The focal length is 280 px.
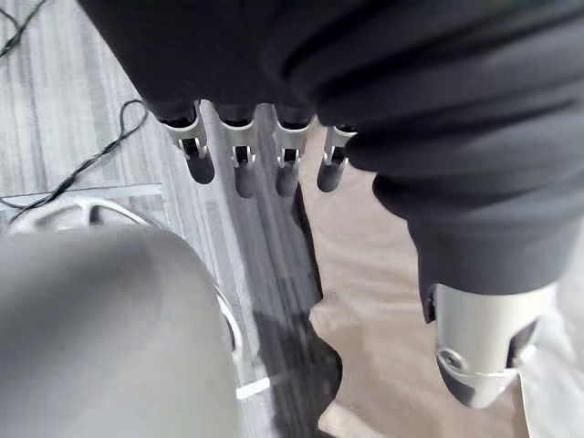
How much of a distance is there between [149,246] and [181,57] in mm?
139

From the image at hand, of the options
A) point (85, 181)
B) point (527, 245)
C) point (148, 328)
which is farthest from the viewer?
point (85, 181)

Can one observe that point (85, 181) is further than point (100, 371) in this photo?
Yes

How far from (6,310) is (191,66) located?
0.117m

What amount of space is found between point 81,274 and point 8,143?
611 mm

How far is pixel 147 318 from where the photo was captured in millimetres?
144

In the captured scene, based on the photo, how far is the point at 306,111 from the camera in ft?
0.391

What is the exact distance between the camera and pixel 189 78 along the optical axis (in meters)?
0.077

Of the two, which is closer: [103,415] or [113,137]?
[103,415]

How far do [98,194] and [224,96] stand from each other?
1.982 feet

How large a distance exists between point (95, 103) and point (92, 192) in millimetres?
192

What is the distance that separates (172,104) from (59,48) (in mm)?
730

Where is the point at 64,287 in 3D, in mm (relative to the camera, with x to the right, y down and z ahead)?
(-106, 27, 124)

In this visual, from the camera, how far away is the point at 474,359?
72mm

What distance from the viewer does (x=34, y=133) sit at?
1.739ft

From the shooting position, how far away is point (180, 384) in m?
0.144

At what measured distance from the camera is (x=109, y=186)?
561 millimetres

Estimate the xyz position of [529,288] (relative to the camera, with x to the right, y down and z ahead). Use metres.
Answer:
(0.050, 0.013, 0.060)

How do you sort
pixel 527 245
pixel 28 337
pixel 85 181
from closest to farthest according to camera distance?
pixel 527 245 < pixel 28 337 < pixel 85 181

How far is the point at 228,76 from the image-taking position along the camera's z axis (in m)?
0.074

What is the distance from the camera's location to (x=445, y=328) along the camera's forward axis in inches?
2.94

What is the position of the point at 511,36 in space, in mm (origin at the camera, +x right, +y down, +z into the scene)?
(28, -25, 36)

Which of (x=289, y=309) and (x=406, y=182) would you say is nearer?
(x=406, y=182)
